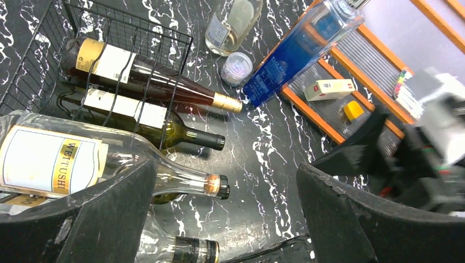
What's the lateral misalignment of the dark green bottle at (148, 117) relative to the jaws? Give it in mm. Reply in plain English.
Estimate: 126mm to the left.
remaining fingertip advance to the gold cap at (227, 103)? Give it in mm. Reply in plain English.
About 269mm.
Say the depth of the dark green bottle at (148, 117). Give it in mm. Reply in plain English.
Maybe 380mm.
